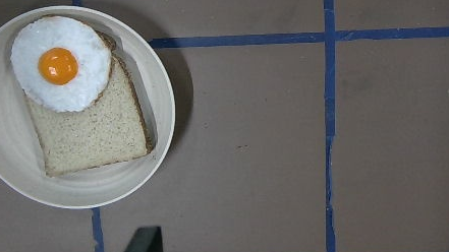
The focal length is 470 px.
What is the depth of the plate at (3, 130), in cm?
46.3
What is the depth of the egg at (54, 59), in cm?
42.8
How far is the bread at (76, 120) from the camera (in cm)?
46.1
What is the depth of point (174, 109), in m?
0.45
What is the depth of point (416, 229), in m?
0.49
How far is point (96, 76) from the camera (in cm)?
44.5
